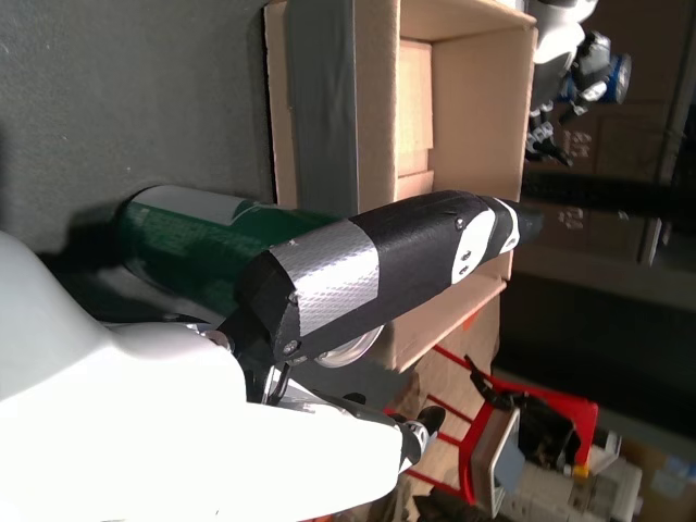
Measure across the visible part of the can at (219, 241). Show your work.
Real size ≈ 4.8 cm
Edges: (206, 309), (229, 195)
Size in the image = √((229 − 206)² + (309 − 195)²) = 116 px
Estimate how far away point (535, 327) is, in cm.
294.6
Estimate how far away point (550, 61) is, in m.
0.397
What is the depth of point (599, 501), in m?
2.912
